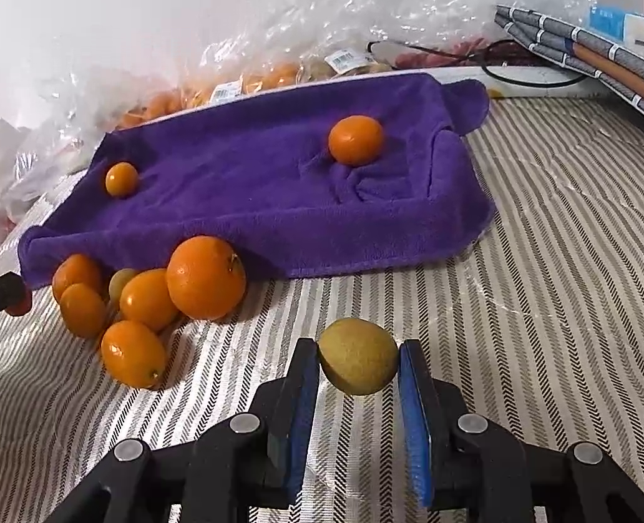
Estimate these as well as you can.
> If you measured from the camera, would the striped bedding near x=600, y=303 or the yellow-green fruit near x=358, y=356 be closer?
the yellow-green fruit
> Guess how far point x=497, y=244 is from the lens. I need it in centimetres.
around 18.7 centimetres
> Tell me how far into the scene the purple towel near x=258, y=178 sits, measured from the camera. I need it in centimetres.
around 28.7 centimetres
